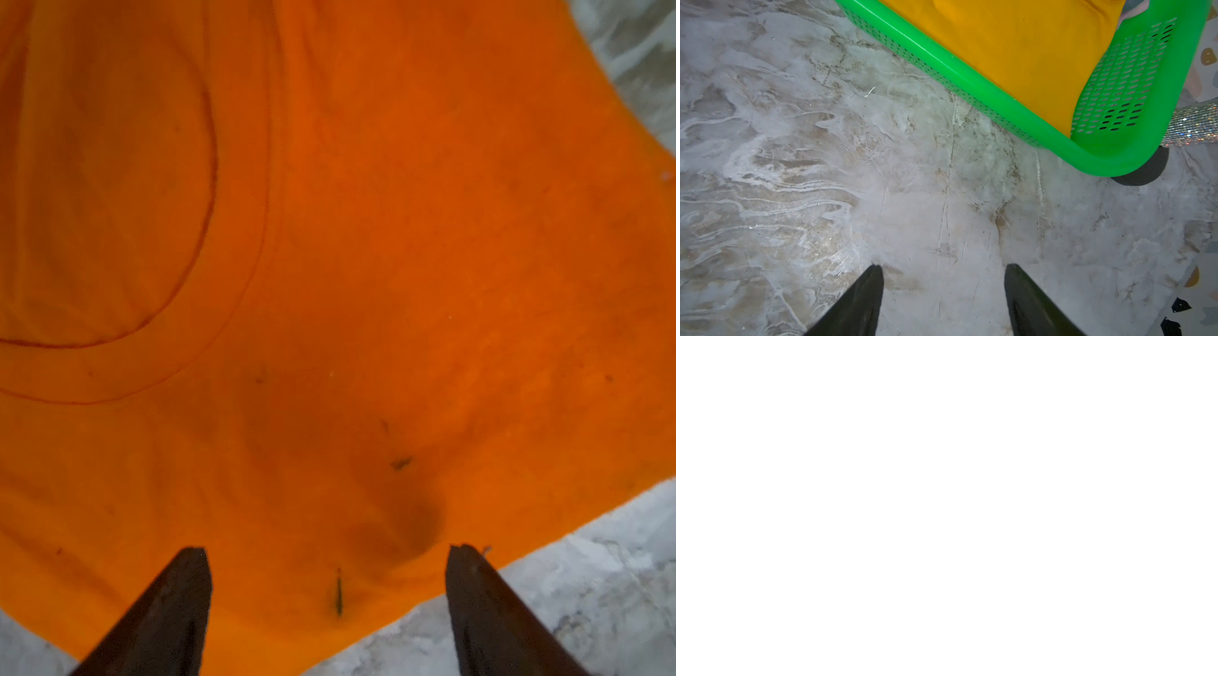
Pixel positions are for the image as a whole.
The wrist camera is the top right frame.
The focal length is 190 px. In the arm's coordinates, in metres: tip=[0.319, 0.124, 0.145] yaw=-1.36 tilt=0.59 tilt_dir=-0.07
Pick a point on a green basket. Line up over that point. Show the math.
Green basket: pixel (970, 76)
Where the gripper would land: (926, 224)
Error right in the image ≈ 0.022 m
Error up in the image ≈ 0.117 m
Image right, in the arm's axes = (cos(yaw), sin(yaw)) = (cos(-1.36), sin(-1.36)) = (0.209, -0.978)
Image up, in the arm's axes = (-sin(yaw), cos(yaw)) = (0.978, 0.209)
Move = error right × image right + error up × image up = 0.022 × (0.209, -0.978) + 0.117 × (0.978, 0.209) = (0.119, 0.003) m
Goal = tip + move = (0.319, 0.124) + (0.119, 0.003) = (0.438, 0.127) m
Length of the move = √(0.119² + 0.003²) = 0.119 m
Lined up before the move (within 0.02 m)? 0.119 ≥ 0.02, so no
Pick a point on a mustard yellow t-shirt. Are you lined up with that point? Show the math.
Mustard yellow t-shirt: pixel (1015, 44)
Where the gripper would land: (926, 224)
Error right in the image ≈ 0.077 m
Error up in the image ≈ 0.171 m
Image right, in the arm's axes = (cos(yaw), sin(yaw)) = (cos(-1.36), sin(-1.36)) = (0.209, -0.978)
Image up, in the arm's axes = (-sin(yaw), cos(yaw)) = (0.978, 0.209)
Move = error right × image right + error up × image up = 0.077 × (0.209, -0.978) + 0.171 × (0.978, 0.209) = (0.183, -0.040) m
Goal = tip + move = (0.319, 0.124) + (0.183, -0.040) = (0.502, 0.084) m
Length of the move = √(0.183² + (-0.040)²) = 0.187 m
Lined up (within 0.02 m)? 0.187 ≥ 0.02, so no
